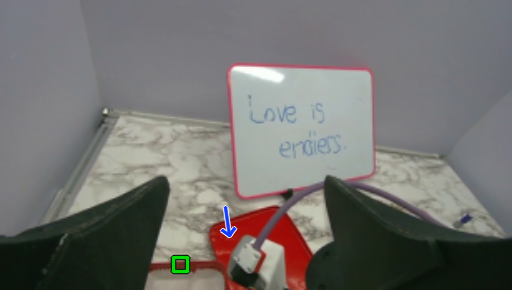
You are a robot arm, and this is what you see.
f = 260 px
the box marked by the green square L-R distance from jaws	left by 4.9 inches
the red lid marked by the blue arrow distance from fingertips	16.4 inches
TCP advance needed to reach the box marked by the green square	2.1 inches
